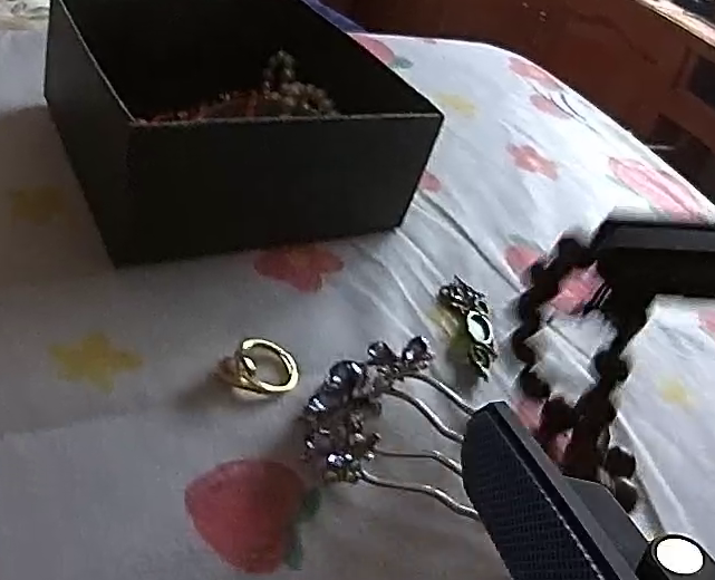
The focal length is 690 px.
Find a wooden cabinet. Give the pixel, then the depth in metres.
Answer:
[581, 10], 1.407 metres

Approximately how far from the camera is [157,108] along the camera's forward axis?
311 mm

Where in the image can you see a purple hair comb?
(358, 423)

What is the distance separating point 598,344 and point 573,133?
0.22 m

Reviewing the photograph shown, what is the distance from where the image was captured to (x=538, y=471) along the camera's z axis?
0.320 ft

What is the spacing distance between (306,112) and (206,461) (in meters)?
0.17

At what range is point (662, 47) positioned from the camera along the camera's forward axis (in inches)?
50.38

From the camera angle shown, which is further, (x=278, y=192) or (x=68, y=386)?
(x=278, y=192)

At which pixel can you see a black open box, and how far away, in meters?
(247, 155), 0.218 meters

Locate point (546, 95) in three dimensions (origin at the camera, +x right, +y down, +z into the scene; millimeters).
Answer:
(148, -141, 493)

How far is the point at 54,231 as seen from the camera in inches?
8.97

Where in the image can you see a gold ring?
(260, 369)

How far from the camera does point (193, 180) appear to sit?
0.698 feet

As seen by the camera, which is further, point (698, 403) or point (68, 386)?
point (698, 403)

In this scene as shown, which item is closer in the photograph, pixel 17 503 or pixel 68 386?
pixel 17 503

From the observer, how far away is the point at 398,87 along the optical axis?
274 mm

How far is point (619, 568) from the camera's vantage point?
0.08 metres

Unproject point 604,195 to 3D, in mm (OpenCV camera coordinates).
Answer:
(149, -51, 388)

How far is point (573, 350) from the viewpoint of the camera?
268mm

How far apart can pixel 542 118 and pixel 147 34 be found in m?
0.28

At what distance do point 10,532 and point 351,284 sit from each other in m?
0.15

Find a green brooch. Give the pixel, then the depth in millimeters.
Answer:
(472, 328), 253 millimeters
